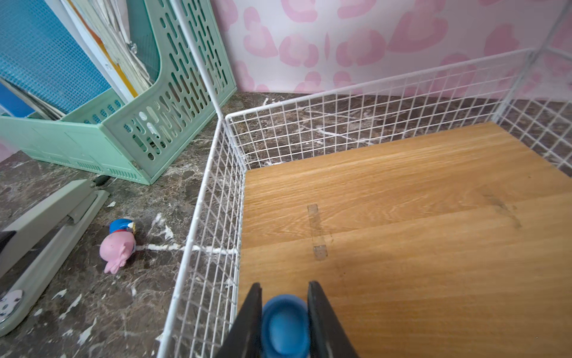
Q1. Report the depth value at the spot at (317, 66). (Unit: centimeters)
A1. about 36.5 cm

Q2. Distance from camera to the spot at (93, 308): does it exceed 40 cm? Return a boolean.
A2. false

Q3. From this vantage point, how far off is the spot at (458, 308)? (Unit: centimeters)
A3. about 12.9 cm

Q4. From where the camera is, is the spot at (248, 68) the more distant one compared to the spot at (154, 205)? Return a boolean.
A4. true

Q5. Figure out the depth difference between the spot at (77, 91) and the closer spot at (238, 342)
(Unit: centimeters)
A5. about 21.0 cm

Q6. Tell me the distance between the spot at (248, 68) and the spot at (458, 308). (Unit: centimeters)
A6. about 45.2 cm

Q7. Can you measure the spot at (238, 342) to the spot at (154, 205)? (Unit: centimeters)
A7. about 24.1 cm

